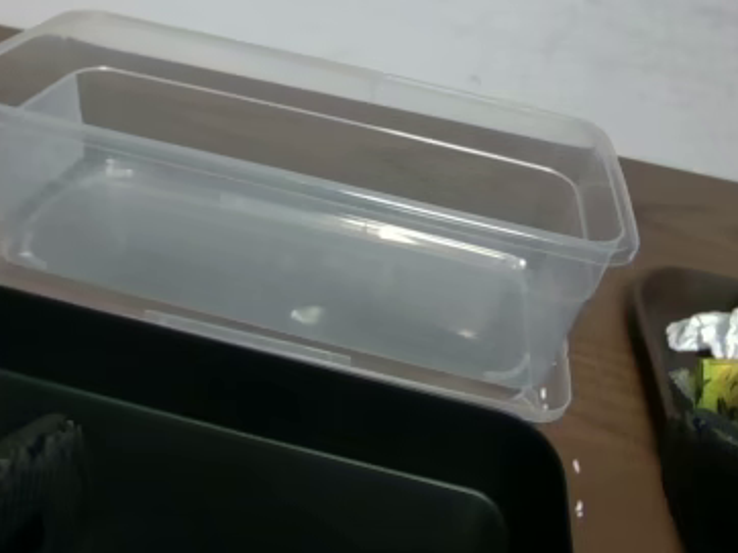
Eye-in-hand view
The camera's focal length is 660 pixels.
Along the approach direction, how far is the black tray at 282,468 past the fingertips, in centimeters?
13.1 cm
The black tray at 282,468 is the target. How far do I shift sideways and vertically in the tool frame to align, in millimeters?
37 mm to the left, then 146 mm down
